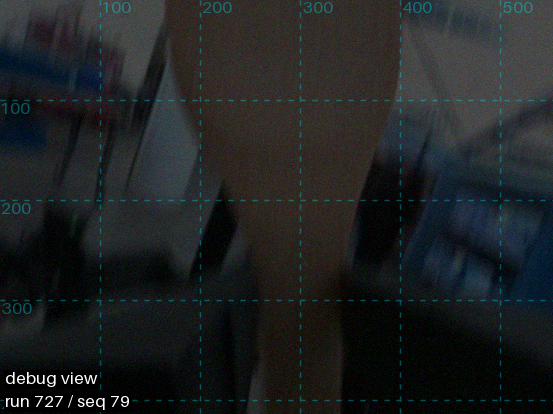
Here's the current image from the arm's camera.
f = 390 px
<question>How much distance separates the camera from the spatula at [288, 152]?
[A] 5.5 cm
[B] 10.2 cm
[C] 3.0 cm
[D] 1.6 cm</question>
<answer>[B]</answer>
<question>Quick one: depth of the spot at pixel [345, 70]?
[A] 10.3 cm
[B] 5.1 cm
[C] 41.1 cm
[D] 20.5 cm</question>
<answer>[A]</answer>
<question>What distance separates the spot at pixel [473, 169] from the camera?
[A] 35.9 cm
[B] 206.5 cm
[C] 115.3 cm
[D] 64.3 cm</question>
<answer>[C]</answer>
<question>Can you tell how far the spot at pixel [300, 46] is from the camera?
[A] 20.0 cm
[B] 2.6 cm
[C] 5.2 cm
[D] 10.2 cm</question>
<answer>[D]</answer>
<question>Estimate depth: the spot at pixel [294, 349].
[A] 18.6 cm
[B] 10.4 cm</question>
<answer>[B]</answer>
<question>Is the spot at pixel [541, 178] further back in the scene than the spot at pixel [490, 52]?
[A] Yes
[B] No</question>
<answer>[B]</answer>
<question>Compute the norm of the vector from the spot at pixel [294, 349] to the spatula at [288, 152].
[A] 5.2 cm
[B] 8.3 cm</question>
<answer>[A]</answer>
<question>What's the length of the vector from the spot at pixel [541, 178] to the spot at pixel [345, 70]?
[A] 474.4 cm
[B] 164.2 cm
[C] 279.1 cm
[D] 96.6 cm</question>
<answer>[D]</answer>
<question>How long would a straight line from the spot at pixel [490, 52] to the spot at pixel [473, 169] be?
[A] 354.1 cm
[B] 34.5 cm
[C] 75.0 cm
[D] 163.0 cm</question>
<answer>[A]</answer>
